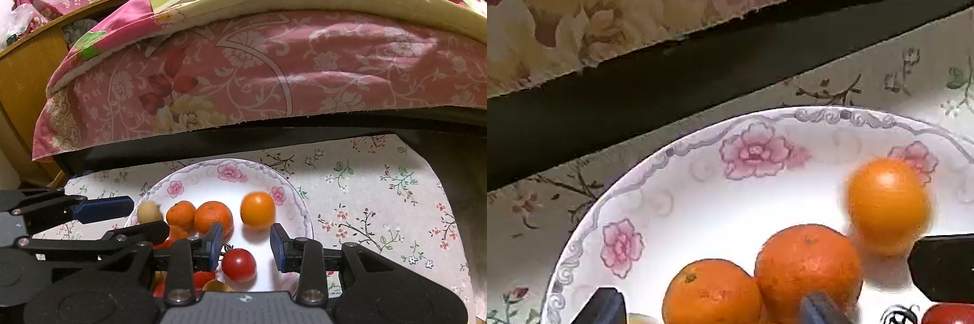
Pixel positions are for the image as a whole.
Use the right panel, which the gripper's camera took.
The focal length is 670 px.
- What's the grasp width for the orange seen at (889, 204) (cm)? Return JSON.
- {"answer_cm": 3.0}
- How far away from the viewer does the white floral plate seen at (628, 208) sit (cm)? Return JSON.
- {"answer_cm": 23.4}
